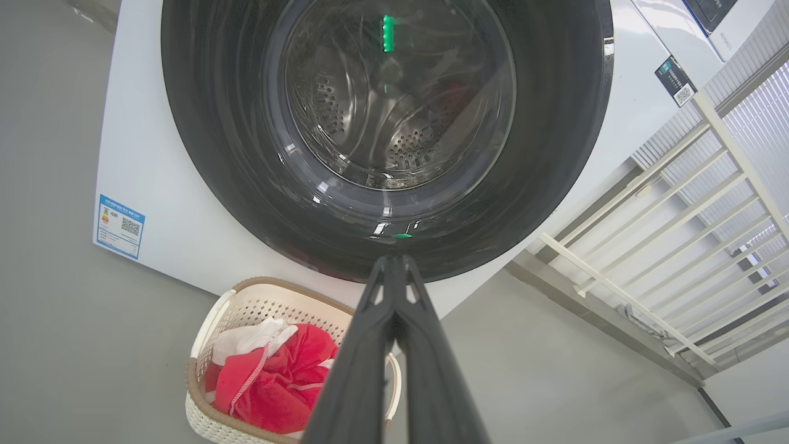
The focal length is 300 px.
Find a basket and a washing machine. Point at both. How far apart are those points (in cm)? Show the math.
Basket: at (264, 298), depth ≈ 48.7 cm
Washing machine: at (338, 133), depth ≈ 41.1 cm
Gap in the image plane ≈ 28.2 cm
Depth gap = 48.7 - 41.1 = 7.6 cm
Total distance = √(gap in the image plane² + depth gap²) = √(28.2² + 7.6²) = 29.2 cm
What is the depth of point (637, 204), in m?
1.269
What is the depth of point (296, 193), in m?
0.404
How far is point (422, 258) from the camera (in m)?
0.428
